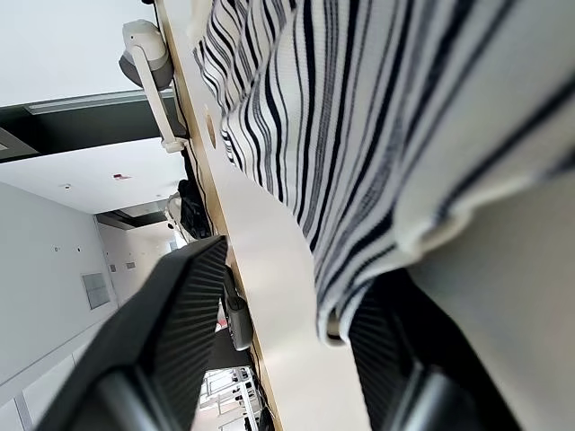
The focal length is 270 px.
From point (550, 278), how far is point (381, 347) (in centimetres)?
3.5

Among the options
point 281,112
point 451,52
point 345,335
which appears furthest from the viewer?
point 281,112

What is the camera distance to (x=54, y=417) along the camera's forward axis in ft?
0.158

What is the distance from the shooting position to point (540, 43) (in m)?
0.039

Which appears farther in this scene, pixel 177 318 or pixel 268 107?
pixel 268 107

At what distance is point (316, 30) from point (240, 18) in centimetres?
7.7

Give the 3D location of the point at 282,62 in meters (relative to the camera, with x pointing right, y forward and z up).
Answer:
(-0.002, 0.092, 0.057)

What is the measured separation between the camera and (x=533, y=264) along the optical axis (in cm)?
5.0

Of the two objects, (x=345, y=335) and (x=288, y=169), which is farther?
(x=288, y=169)

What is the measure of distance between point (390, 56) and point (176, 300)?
2.88 inches

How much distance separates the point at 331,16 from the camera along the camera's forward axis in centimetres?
7.0

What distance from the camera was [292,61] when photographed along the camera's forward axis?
8.8 centimetres

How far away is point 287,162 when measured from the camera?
113 millimetres

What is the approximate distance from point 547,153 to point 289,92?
0.246ft

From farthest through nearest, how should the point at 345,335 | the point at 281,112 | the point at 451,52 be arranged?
the point at 281,112, the point at 345,335, the point at 451,52

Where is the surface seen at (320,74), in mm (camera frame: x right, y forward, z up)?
(9, 80, 46)

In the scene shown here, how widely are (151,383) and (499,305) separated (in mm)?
76

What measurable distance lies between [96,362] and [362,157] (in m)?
0.076

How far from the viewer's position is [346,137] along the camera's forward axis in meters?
0.077

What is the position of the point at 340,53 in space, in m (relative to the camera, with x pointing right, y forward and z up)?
(0.014, 0.071, 0.046)

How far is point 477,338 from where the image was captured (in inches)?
2.45

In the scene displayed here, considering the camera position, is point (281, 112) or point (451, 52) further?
point (281, 112)

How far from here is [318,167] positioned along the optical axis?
0.094 m
